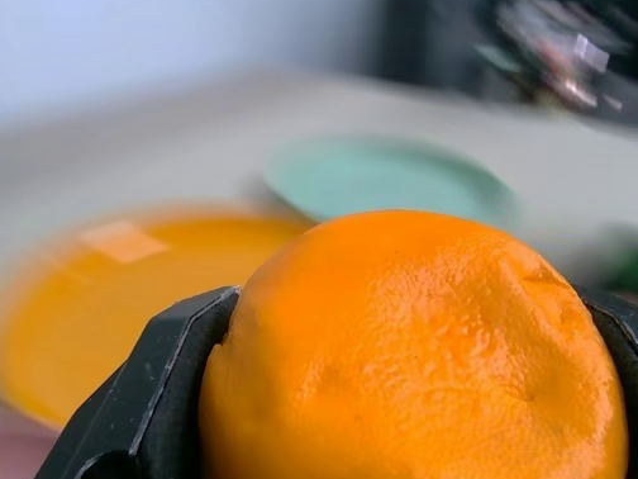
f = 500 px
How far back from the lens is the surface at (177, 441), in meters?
It's 0.064m away.
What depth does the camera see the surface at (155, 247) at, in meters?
Roughly 0.311m from the viewpoint.
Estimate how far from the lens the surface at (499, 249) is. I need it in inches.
The camera is 3.0in from the surface at (499, 249).
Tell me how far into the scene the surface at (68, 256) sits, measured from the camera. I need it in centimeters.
28.4cm, roughly.
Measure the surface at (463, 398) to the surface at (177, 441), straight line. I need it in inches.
About 1.5in, straight-line.
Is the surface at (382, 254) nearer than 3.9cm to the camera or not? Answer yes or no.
no
